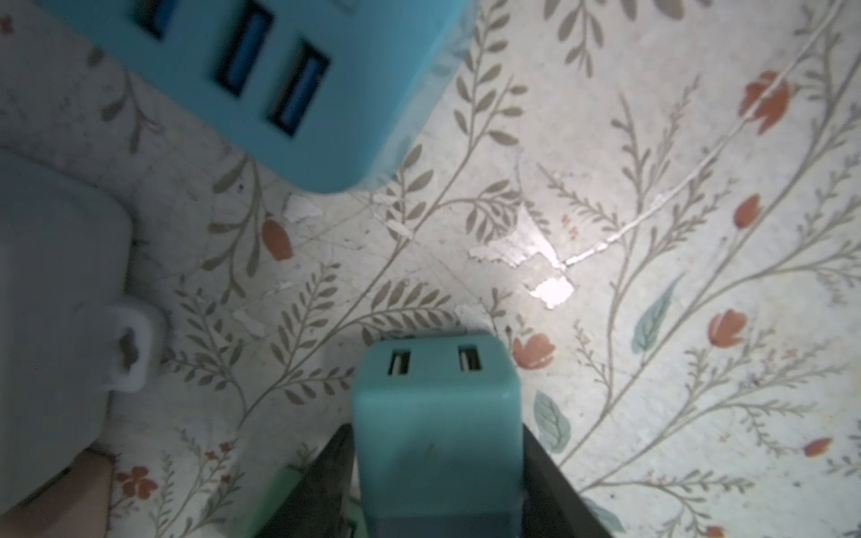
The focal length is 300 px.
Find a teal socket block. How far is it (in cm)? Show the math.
Pixel: (437, 424)
Edges: (355, 442), (522, 434)
Apparent size = sqrt((522 - 355)**2 + (442 - 434)**2) = 167 px
True size ~ 3.8 cm
Depth = focal length * true size / apparent size = 300 * 3.8 / 167 = 6.8 cm
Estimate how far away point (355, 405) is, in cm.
6.8
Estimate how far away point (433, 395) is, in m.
0.067
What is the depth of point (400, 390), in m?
0.068
